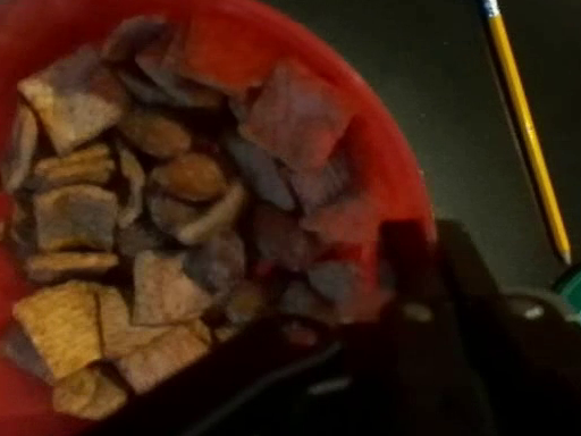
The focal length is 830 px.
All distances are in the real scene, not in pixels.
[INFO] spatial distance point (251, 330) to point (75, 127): 79 mm.
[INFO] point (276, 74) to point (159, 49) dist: 26 mm.
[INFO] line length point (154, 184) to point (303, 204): 35 mm.
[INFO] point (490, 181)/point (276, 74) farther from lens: Point (490, 181).
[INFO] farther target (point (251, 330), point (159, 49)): Point (159, 49).
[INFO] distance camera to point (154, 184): 189 mm.
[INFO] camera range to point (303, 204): 183 mm.
